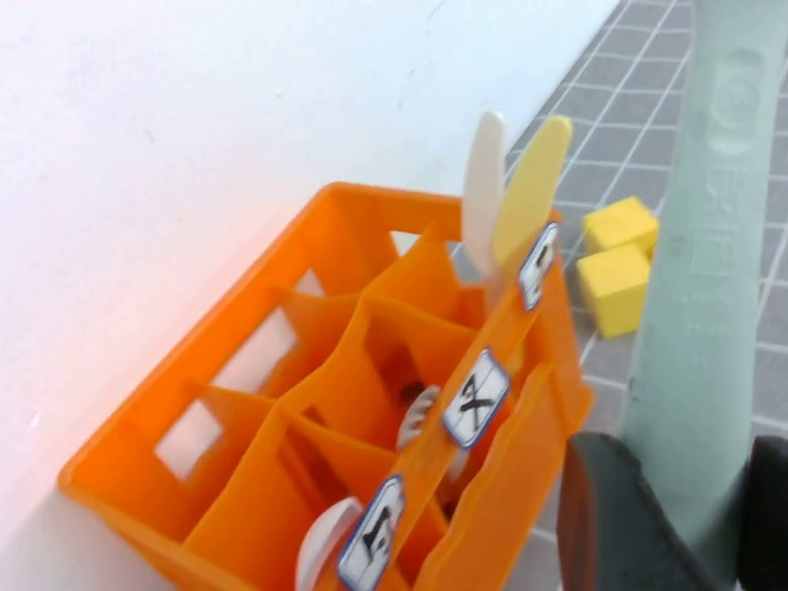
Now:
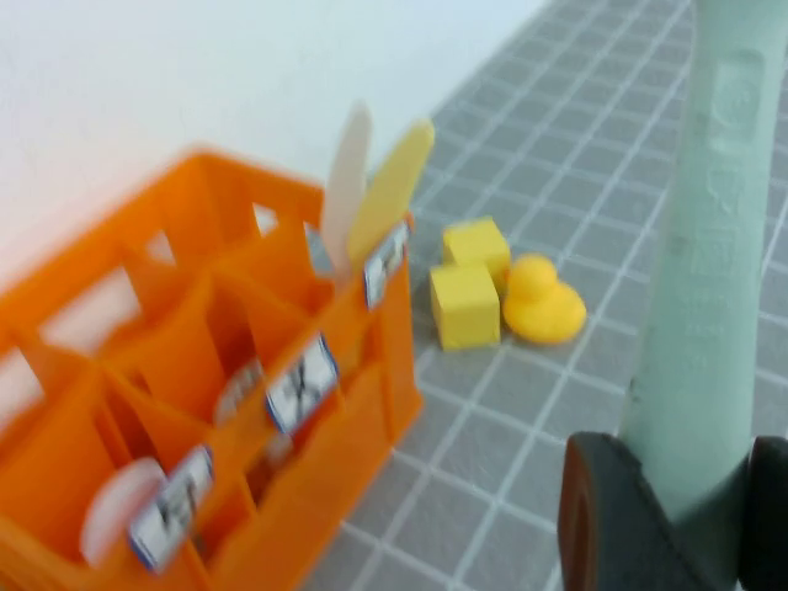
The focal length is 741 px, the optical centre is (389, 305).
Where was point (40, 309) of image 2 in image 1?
[213, 360]
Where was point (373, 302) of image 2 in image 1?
[531, 305]
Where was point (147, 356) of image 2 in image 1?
[319, 390]
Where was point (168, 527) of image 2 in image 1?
[372, 557]
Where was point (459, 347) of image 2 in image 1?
[621, 333]
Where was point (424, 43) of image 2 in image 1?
[527, 32]
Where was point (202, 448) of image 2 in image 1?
[393, 477]
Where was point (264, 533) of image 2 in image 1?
[459, 552]
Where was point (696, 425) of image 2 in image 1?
moved
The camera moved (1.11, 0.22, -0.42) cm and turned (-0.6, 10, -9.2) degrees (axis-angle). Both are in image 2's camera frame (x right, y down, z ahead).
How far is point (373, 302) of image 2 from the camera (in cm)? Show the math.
In image 1: (531, 305)
Lens distortion: small
Corrected for the turn = (531, 305) rotated by (0.6, -10, 9.2) degrees = (399, 309)
Shift in x = 399 - 373 = 26 px
Pixels from centre = 399 - 389 = 10 px
Depth = (focal length · move right - pixels from centre · move ahead) / shift = (741 · 1.11 - 10 · (-0.42)) / 26 = (822.51 - (-4.2)) / 26 = 826.71 / 26 = 31.8 cm
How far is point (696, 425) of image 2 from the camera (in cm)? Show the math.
In image 1: it moved, so can't triangulate
Estimated depth ≈ 10.4 cm
